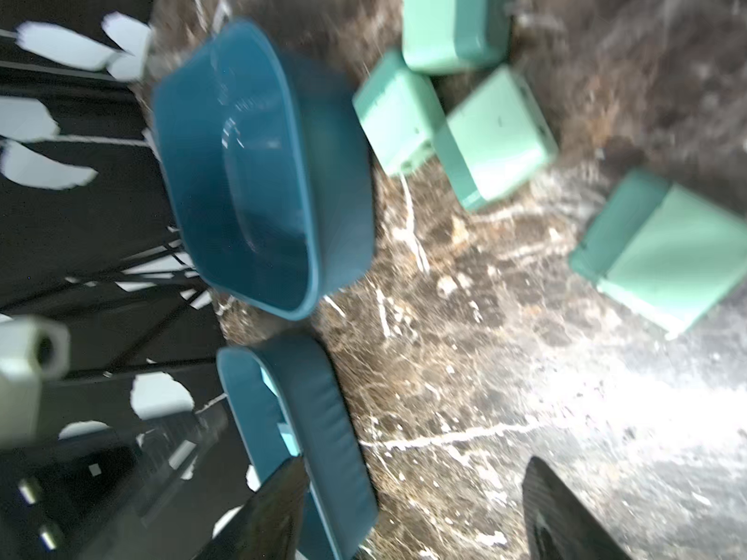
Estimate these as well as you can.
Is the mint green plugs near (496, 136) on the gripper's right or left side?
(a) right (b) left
a
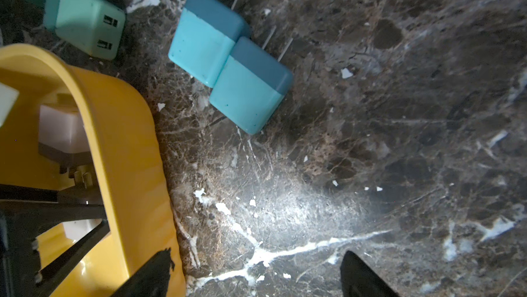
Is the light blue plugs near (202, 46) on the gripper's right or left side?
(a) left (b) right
a
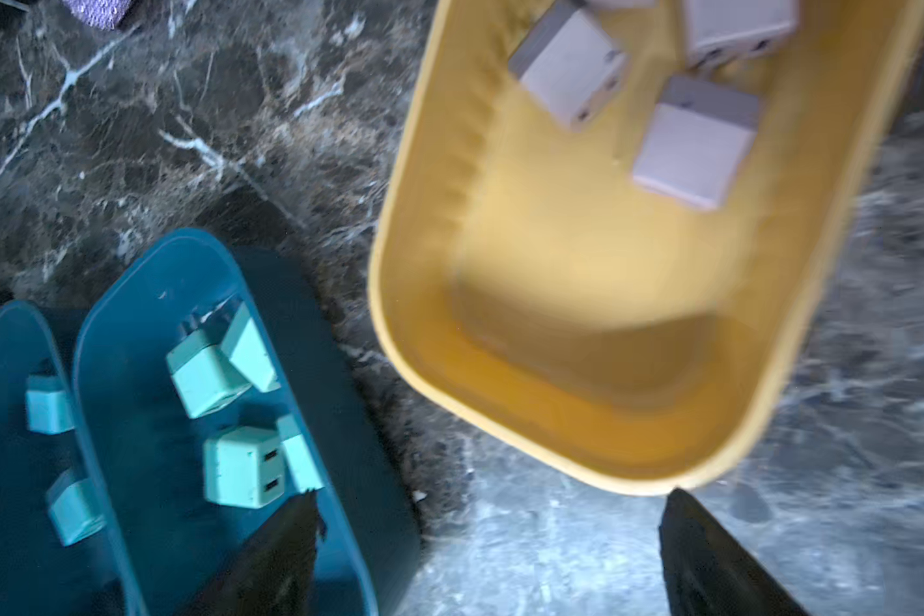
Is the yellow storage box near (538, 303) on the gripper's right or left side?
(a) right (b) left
a
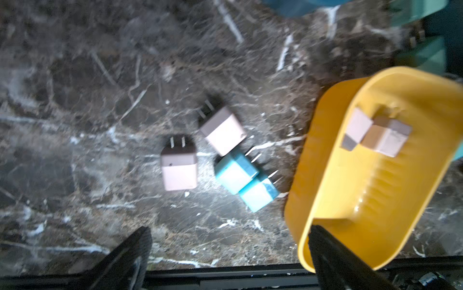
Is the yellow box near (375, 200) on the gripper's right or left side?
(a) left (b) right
b
